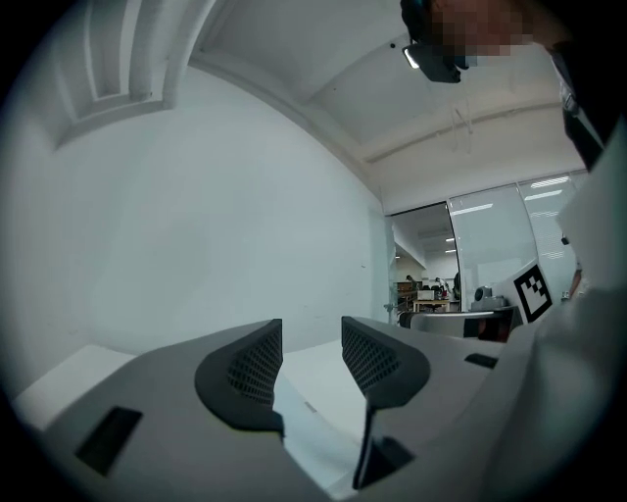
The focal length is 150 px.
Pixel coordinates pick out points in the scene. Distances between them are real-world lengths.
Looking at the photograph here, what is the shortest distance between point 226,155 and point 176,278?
679 mm

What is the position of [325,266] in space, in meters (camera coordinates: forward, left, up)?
(1.071, -0.086, -0.119)

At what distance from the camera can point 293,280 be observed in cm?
86.8

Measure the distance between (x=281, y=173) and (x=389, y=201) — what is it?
192.5 cm

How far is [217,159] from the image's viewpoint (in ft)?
2.081

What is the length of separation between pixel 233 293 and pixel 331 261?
0.721 m

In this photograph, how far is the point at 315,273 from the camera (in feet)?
3.281

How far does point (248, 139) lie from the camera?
0.767 metres

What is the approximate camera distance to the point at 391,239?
196.7 cm

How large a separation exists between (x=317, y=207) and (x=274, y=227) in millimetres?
425

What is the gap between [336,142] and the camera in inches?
73.08

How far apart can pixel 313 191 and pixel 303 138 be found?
1.743 ft

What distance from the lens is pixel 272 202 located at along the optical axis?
84.5 centimetres

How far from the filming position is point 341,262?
3.960 ft

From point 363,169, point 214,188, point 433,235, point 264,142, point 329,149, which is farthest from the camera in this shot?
point 433,235

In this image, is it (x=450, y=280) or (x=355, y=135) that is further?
(x=450, y=280)

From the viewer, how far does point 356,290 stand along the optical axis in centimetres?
129.4

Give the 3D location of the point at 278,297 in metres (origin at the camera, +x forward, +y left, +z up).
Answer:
(0.786, 0.195, -0.264)

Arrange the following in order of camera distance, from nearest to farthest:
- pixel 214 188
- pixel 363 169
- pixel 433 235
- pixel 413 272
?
pixel 214 188
pixel 363 169
pixel 433 235
pixel 413 272

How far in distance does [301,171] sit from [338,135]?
144.2 cm

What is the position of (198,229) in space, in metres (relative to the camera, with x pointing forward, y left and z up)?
(0.561, 0.516, 0.089)

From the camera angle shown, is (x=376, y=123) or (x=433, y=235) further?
(x=433, y=235)

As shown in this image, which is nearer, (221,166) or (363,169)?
(221,166)
